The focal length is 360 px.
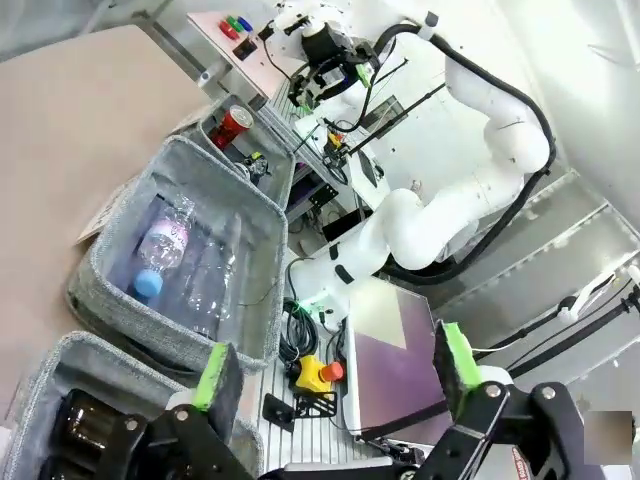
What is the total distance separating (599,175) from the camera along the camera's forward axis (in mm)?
2536

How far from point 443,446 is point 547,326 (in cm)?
283.4

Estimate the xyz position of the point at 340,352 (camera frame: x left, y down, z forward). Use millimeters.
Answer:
(-53, 287, 953)

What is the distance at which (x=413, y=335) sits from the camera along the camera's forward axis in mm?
1107

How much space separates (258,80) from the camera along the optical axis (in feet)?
5.253

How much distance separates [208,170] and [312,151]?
1315 millimetres

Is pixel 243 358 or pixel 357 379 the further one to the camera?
pixel 357 379

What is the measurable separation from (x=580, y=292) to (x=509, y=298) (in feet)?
5.380

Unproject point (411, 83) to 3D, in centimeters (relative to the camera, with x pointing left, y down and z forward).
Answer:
(-76.9, -138.0, 280.6)

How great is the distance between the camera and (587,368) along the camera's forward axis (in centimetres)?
193.2

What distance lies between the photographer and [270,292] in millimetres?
468

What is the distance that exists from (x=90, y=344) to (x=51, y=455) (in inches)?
4.47

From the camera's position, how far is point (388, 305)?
1.148 meters

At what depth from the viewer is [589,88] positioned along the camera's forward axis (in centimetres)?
192.0

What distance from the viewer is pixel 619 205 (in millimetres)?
2374

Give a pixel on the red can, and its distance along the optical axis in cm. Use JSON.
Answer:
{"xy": [232, 124], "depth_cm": 60.2}

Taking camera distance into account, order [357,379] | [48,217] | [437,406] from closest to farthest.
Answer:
[48,217], [437,406], [357,379]

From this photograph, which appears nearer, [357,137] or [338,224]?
[357,137]
